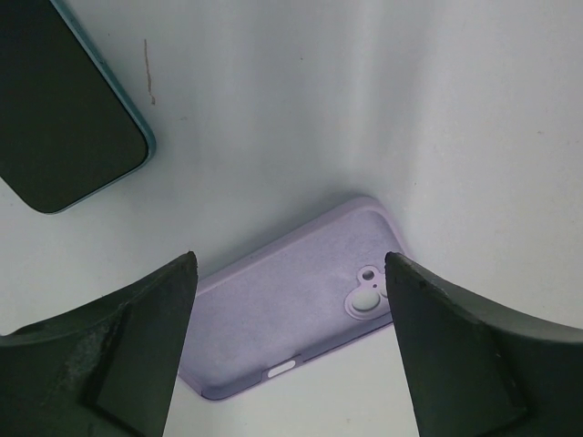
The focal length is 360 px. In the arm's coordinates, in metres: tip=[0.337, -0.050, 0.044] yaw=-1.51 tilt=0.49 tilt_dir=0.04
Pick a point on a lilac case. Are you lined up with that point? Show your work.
Lilac case: at (280, 307)
Spot straight below the gripper: (289, 230)
Error right in the image ≈ -0.006 m
Error up in the image ≈ -0.048 m
Image right, in the arm's axes = (cos(yaw), sin(yaw)) = (cos(-1.51), sin(-1.51)) = (0.061, -0.998)
Image up, in the arm's axes = (-sin(yaw), cos(yaw)) = (0.998, 0.061)
Move = error right × image right + error up × image up = -0.006 × (0.061, -0.998) + (-0.048) × (0.998, 0.061) = (-0.048, 0.003) m
Target = tip + move = (0.337, -0.050) + (-0.048, 0.003) = (0.289, -0.047) m
Length of the move = √((-0.048)² + 0.003²) = 0.048 m
Lined up (within 0.02 m)? 0.048 ≥ 0.02, so no
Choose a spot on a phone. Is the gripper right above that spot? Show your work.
Phone: at (74, 134)
Spot straight below the gripper: (289, 230)
Error right in the image ≈ -0.089 m
Error up in the image ≈ 0.050 m
Image right, in the arm's axes = (cos(yaw), sin(yaw)) = (cos(-1.51), sin(-1.51)) = (0.061, -0.998)
Image up, in the arm's axes = (-sin(yaw), cos(yaw)) = (0.998, 0.061)
Move = error right × image right + error up × image up = -0.089 × (0.061, -0.998) + 0.050 × (0.998, 0.061) = (0.044, 0.092) m
Target = tip + move = (0.337, -0.050) + (0.044, 0.092) = (0.381, 0.042) m
Length of the move = √(0.044² + 0.092²) = 0.102 m
Lined up (within 0.02 m)? 0.102 ≥ 0.02, so no
